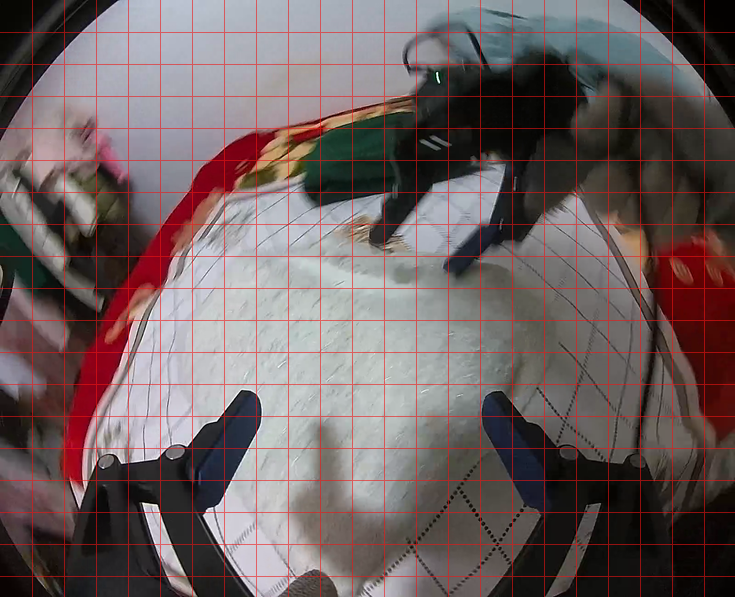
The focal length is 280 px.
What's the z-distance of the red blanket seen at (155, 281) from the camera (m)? Approximately 0.543 m.
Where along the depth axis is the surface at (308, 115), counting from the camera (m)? Approximately 1.025 m.
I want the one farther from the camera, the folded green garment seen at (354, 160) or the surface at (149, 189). The surface at (149, 189).
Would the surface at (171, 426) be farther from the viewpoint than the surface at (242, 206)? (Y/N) N.
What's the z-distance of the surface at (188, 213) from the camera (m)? Approximately 0.720 m.
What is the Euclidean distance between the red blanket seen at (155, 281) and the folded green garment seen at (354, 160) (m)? Approximately 0.546 m.
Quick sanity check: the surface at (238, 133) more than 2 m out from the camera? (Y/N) N.
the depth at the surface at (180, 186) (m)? Approximately 1.239 m.
